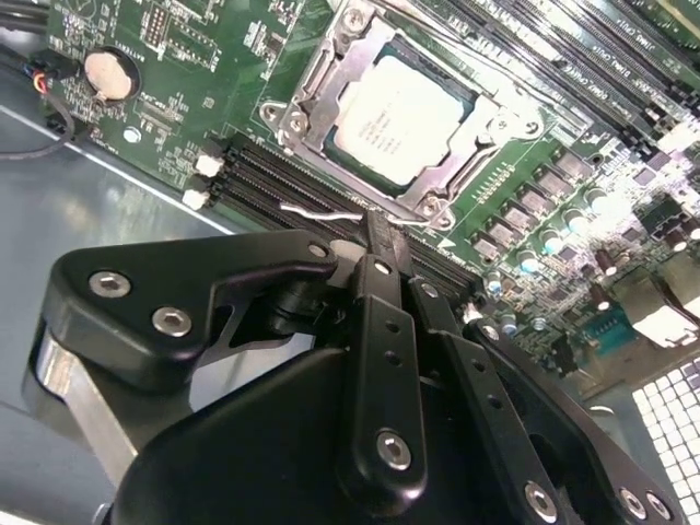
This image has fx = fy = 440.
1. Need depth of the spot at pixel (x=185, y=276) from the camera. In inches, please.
3.3 inches
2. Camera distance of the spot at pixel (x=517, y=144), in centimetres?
18.4 centimetres
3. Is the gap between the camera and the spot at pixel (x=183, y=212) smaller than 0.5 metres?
yes
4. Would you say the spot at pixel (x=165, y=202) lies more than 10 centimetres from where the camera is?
yes
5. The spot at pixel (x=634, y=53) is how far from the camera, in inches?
6.1 inches
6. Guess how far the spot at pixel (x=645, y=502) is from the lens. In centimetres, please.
8.2 centimetres
